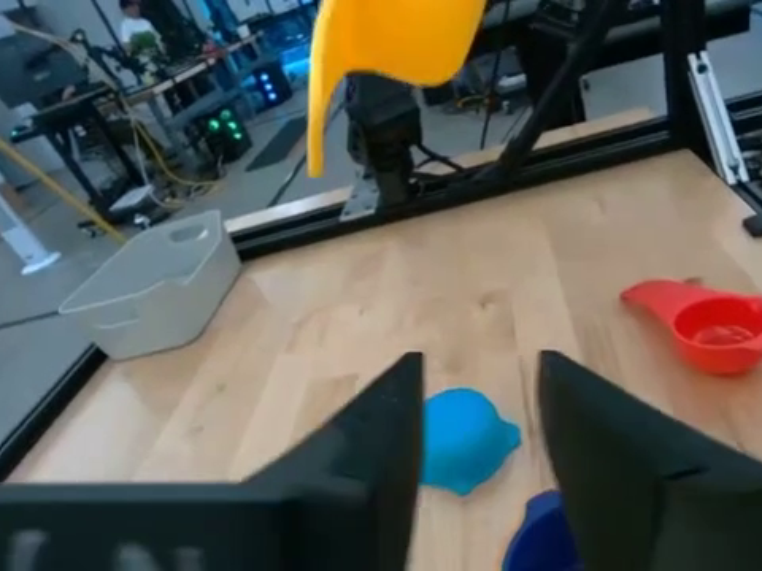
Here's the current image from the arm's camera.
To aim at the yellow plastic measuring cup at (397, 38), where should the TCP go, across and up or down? Adjust 0.025 m left and 0.078 m up.
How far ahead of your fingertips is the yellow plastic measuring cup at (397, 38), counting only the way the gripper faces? The yellow plastic measuring cup at (397, 38) is 0.112 m ahead.
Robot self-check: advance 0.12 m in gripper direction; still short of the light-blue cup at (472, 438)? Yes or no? Yes
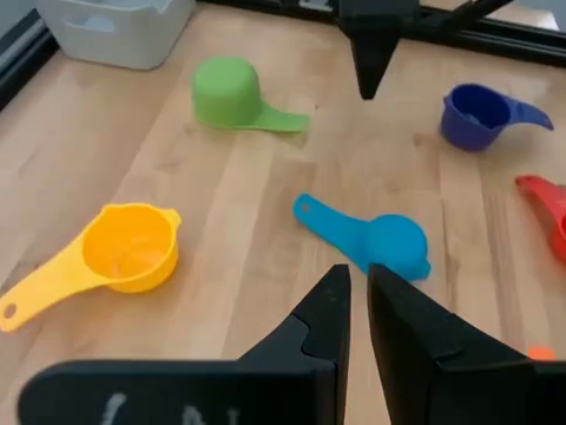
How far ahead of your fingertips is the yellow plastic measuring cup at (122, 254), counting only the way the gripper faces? The yellow plastic measuring cup at (122, 254) is 0.201 m ahead.
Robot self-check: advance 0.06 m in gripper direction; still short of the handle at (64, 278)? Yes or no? Yes
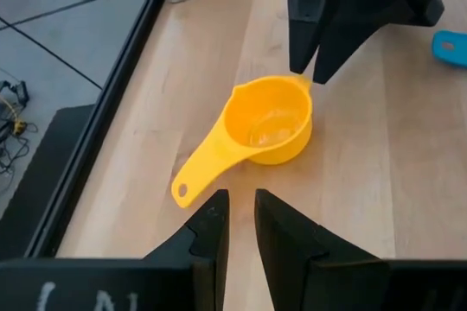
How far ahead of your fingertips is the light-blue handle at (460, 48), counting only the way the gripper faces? The light-blue handle at (460, 48) is 0.133 m ahead.
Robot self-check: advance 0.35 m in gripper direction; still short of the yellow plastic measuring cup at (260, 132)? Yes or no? No
